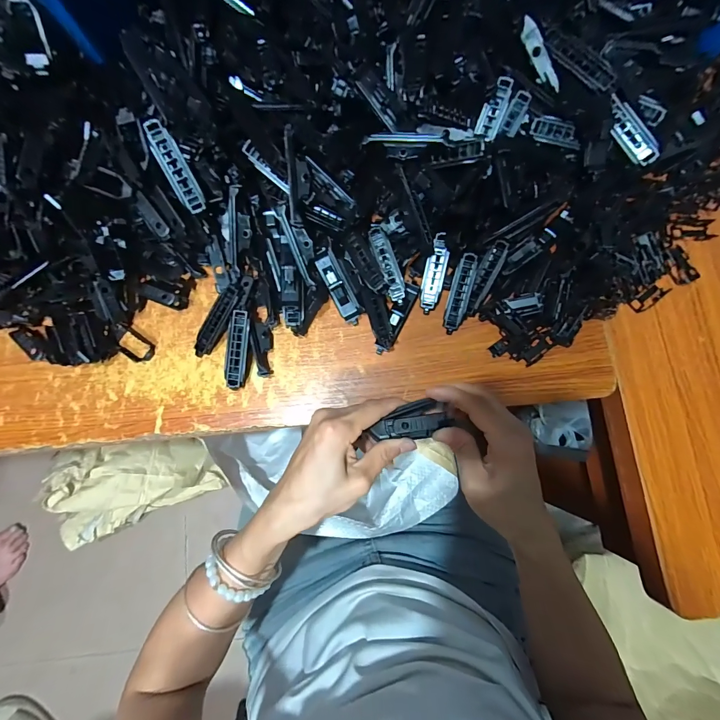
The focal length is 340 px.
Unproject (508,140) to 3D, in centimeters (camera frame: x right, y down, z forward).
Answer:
(13.9, -20.6, 32.2)

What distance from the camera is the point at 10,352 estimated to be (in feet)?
1.154

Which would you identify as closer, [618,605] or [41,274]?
[41,274]

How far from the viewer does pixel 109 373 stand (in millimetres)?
350

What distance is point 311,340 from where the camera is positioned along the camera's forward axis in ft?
1.165

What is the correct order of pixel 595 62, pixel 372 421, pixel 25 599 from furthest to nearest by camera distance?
pixel 25 599 → pixel 595 62 → pixel 372 421

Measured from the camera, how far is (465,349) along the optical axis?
1.141 ft

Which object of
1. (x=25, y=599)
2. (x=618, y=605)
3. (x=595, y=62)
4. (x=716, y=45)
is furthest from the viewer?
(x=25, y=599)

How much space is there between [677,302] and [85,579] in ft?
4.120

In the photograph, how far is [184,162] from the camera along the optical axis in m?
0.297

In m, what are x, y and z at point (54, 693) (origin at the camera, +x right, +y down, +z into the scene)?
(-0.698, 0.761, 0.785)

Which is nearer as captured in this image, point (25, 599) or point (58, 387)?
point (58, 387)

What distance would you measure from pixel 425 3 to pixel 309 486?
41.5 centimetres

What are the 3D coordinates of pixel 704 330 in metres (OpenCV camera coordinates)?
(0.350, -0.030, 0.348)

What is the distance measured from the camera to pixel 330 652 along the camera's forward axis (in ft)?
0.973

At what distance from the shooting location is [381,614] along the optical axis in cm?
30.1

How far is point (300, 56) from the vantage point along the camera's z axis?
0.306 m

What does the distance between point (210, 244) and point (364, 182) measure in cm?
15.8

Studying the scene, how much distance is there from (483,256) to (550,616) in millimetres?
315

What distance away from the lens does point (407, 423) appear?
0.879 ft

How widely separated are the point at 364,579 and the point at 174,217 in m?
0.391

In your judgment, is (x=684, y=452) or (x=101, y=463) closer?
(x=684, y=452)

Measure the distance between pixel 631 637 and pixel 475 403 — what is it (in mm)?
771
